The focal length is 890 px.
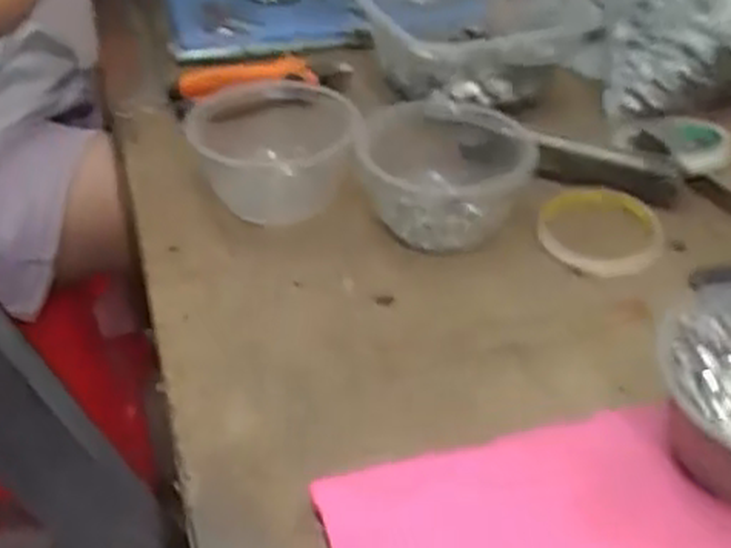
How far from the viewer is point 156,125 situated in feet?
2.34

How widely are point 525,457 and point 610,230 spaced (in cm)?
22.8

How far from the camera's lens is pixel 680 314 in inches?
17.30

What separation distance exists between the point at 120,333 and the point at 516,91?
71.1 cm

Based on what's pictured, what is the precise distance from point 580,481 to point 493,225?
0.717ft

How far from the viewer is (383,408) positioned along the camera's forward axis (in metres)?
0.47

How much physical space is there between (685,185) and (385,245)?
222 mm

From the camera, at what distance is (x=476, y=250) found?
1.947 ft

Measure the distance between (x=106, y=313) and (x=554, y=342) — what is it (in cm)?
83.3

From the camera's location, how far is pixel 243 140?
27.84 inches

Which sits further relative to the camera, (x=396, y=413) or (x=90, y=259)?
(x=90, y=259)

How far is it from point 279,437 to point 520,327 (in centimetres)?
15.8

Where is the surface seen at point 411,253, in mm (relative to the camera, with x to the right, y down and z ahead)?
(30, -14, 580)

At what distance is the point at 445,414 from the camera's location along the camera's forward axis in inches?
18.72

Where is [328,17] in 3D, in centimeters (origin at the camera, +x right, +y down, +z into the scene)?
(-3.4, -23.5, 82.0)

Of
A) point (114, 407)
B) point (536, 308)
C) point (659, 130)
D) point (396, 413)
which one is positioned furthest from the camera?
point (114, 407)

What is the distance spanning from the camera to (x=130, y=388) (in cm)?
128.4

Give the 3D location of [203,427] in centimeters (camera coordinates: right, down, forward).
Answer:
(-8.4, 8.0, 46.5)

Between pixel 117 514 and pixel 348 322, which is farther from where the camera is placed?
pixel 117 514

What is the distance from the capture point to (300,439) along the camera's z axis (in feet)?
1.52

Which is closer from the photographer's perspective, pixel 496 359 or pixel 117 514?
pixel 496 359

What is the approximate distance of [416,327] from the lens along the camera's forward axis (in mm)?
527

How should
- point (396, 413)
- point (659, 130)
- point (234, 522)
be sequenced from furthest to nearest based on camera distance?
1. point (659, 130)
2. point (396, 413)
3. point (234, 522)
